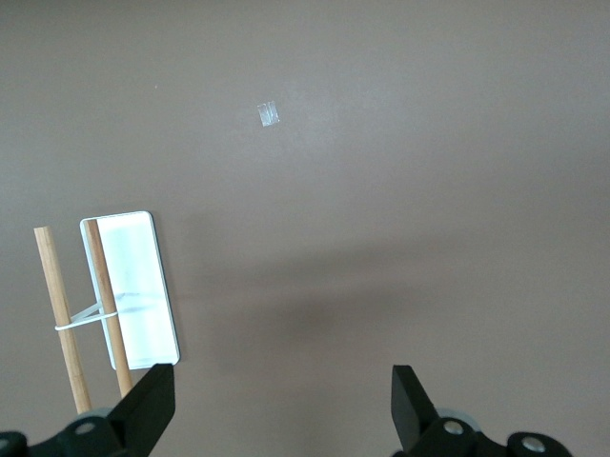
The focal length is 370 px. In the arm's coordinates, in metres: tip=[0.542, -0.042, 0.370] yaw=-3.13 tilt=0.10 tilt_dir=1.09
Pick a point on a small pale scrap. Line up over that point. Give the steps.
Small pale scrap: at (268, 111)
Going straight down, the gripper lands at: (312, 230)
Offset right in the image ≈ -0.060 m
Offset up in the image ≈ 0.169 m
Image right, in the arm's axes = (cos(yaw), sin(yaw)) = (cos(-3.13), sin(-3.13)) = (-1.000, -0.012)
Image up, in the arm's axes = (-sin(yaw), cos(yaw)) = (0.012, -1.000)
Move = offset right × image right + offset up × image up = -0.060 × (-1.000, -0.012) + 0.169 × (0.012, -1.000) = (0.062, -0.168) m
Target = tip + move = (0.542, -0.042) + (0.062, -0.168) = (0.604, -0.210) m
Length of the move = √(0.062² + (-0.168)²) = 0.179 m
Lined up before moving (within 0.02 m)? 0.179 ≥ 0.02, so no
